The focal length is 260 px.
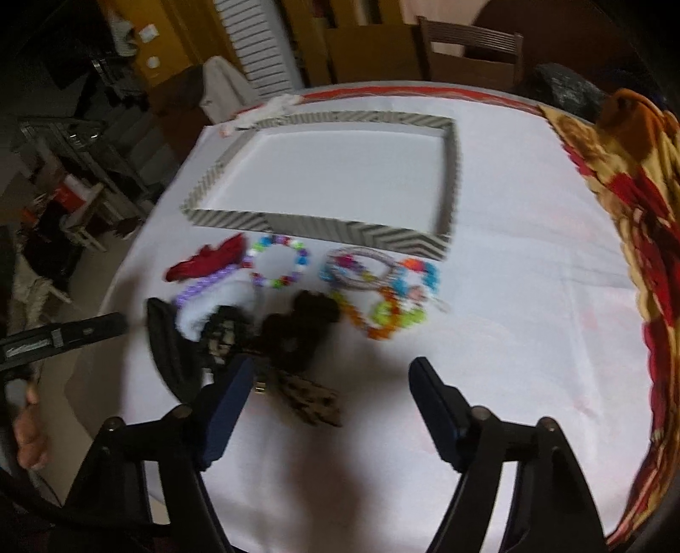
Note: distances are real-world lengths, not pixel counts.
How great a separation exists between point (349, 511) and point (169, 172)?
108.30 inches

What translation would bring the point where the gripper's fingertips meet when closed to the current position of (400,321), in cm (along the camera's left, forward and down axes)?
(-5.4, 6.5, -1.3)

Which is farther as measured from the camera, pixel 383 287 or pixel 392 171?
pixel 392 171

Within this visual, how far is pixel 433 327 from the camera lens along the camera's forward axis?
7.67 inches

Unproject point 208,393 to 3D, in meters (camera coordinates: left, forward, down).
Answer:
(0.043, 0.081, 0.036)

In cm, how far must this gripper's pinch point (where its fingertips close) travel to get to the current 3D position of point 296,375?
6.3

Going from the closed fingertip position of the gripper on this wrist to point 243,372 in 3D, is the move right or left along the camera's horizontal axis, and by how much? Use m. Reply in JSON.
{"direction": "left", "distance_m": 0.036}

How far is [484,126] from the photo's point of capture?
309mm

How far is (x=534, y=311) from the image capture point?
0.577 ft

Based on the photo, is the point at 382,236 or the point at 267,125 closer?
the point at 382,236

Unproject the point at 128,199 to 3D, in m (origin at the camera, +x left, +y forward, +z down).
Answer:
(1.737, 1.659, -0.796)

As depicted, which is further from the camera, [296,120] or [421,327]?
[296,120]

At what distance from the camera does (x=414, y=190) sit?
0.26m

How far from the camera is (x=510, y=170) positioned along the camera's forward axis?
0.26 m

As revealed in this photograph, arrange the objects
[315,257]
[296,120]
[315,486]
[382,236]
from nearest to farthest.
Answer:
[315,486] < [382,236] < [315,257] < [296,120]

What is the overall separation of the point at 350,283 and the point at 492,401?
0.15 m

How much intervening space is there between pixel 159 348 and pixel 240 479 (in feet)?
0.44

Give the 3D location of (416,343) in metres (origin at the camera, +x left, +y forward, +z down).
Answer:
(-0.068, 0.192, 0.041)

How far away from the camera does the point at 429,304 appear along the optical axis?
20.3 cm

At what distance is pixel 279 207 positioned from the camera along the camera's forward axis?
0.29 m

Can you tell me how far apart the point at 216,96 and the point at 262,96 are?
0.801ft

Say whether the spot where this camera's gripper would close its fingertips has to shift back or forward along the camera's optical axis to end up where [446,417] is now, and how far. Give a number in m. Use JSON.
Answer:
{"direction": "back", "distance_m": 0.059}

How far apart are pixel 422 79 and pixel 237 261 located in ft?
3.13

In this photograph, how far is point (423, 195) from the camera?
25.7 centimetres

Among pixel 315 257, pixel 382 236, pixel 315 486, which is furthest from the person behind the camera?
pixel 315 257

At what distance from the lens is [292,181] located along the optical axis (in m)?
0.32

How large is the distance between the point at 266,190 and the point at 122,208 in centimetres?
249.5
